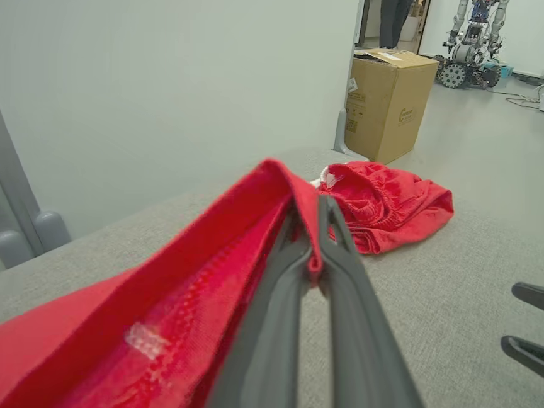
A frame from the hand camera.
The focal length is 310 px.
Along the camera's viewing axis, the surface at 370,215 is 26.3 cm out.
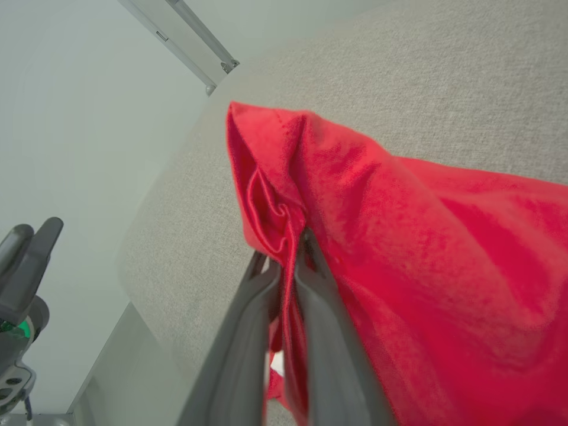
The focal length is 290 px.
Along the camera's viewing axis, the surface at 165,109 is 86.0 cm out.
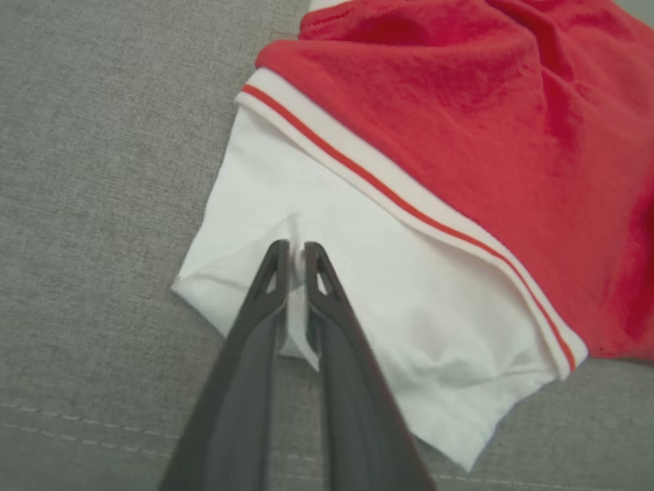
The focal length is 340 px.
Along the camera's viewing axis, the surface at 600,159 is 16.1 cm out.
